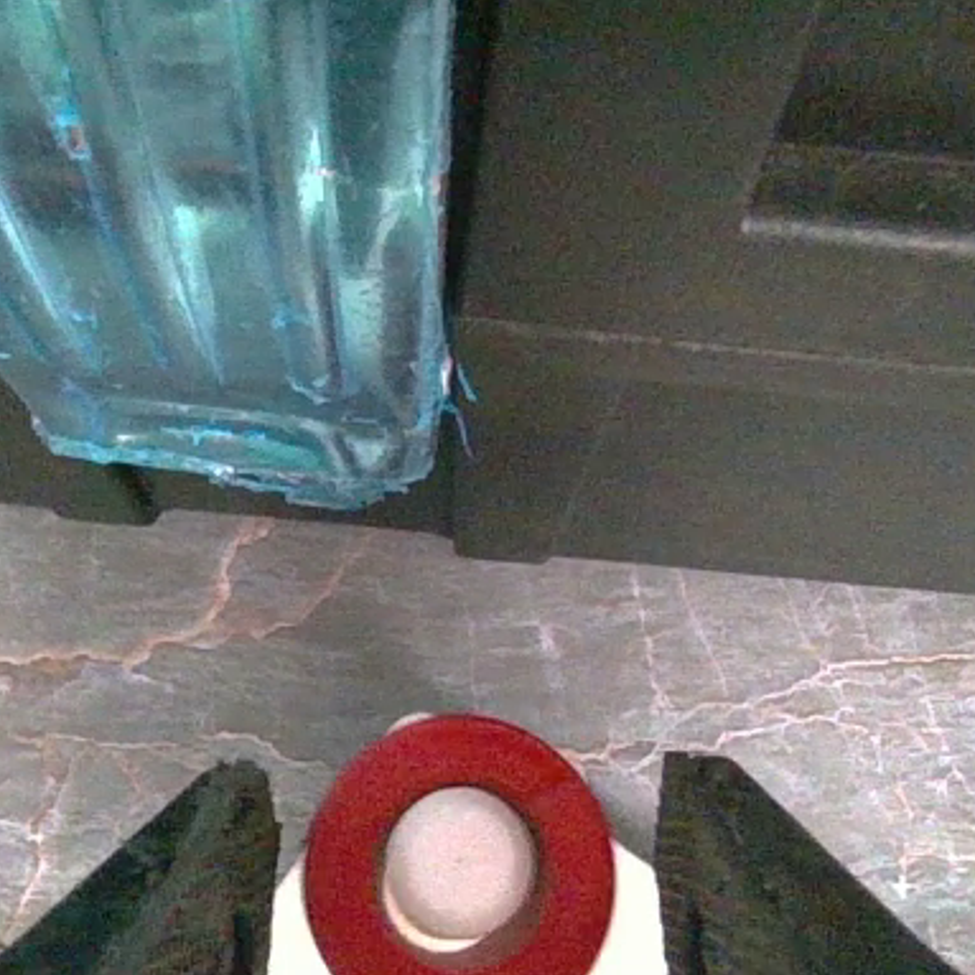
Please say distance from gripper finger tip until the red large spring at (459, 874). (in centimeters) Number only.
0.4
